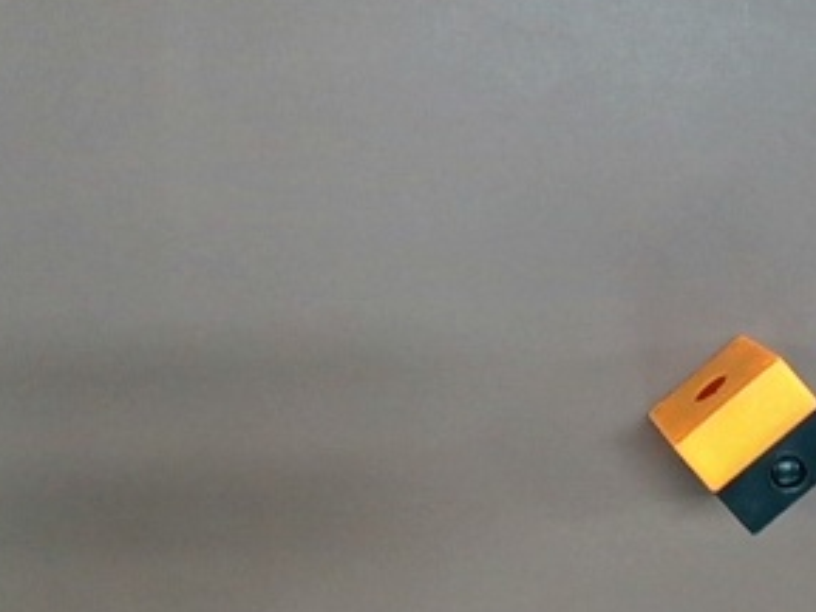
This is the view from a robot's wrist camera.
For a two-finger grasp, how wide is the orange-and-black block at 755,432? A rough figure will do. 7 cm or so.
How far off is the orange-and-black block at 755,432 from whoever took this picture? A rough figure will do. 57 cm or so.
